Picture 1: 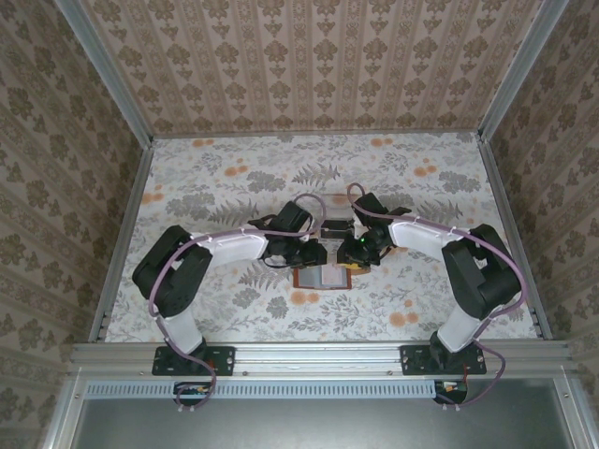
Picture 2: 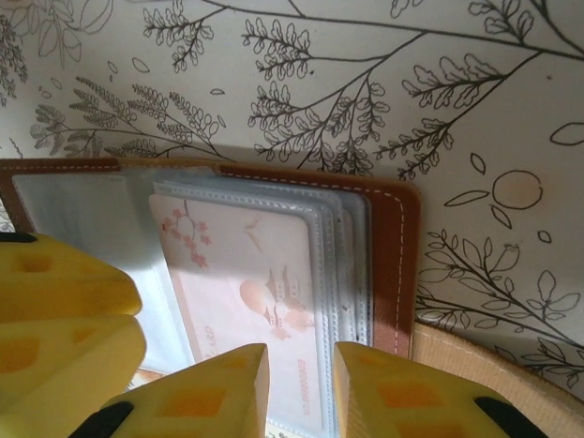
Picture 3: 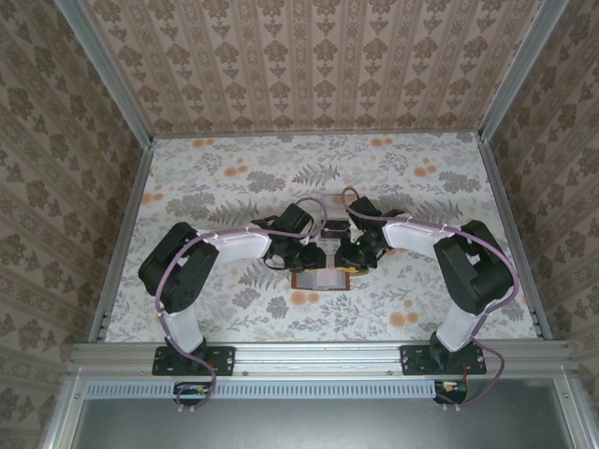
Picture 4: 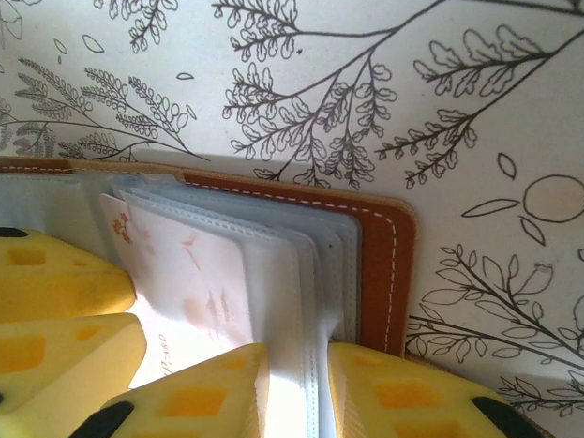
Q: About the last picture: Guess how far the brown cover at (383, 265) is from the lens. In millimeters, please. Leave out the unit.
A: 79
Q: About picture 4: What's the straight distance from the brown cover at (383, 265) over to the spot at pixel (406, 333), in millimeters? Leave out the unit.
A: 20
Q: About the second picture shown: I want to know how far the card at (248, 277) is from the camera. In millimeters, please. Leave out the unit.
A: 107
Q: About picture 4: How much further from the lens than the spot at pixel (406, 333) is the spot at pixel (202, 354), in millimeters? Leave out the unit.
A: 28
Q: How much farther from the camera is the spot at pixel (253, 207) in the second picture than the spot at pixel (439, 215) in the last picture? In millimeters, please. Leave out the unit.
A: 25
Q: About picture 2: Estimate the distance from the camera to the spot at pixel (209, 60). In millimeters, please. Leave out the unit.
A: 98
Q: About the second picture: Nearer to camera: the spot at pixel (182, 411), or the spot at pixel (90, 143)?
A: spot at pixel (182, 411)
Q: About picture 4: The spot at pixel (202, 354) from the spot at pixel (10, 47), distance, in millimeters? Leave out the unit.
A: 108
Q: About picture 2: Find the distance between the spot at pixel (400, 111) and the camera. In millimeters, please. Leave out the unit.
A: 79
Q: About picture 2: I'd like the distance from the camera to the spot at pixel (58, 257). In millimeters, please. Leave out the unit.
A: 115
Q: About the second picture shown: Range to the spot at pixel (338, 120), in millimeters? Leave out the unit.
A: 87
